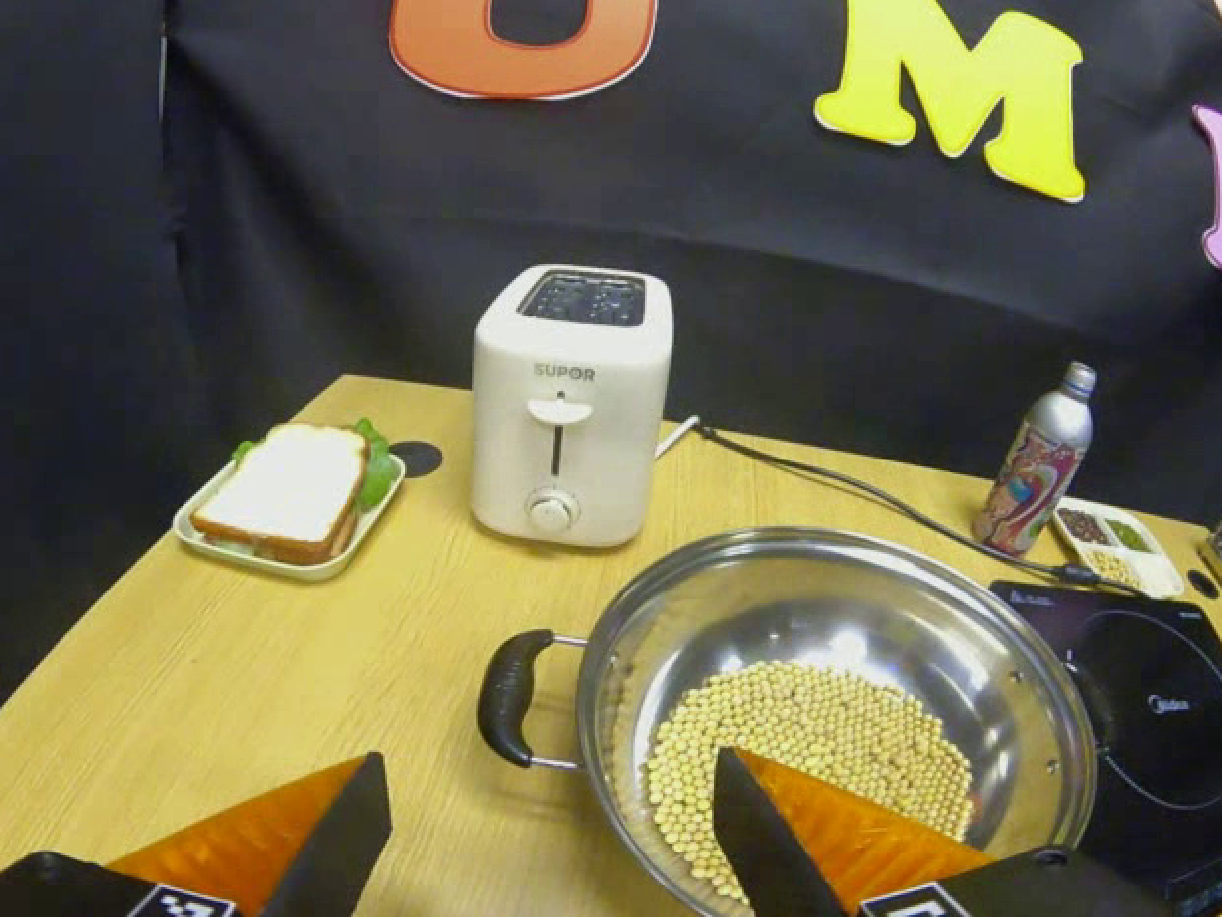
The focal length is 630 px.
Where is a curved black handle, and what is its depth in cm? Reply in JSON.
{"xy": [512, 663], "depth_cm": 24.8}
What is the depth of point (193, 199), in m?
0.529
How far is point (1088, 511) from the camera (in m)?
0.456
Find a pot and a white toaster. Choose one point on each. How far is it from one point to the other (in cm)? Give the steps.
Pot: at (768, 594), depth: about 32.4 cm
White toaster: at (574, 342), depth: about 34.4 cm
Difference across the image: about 18.9 cm
Depth difference = 34.4 - 32.4 = 2.0 cm
Total distance = sqrt(difference across the image^2 + depth difference^2) = sqrt(18.9^2 + 2.0^2) = 19.0 cm
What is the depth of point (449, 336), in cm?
64.3
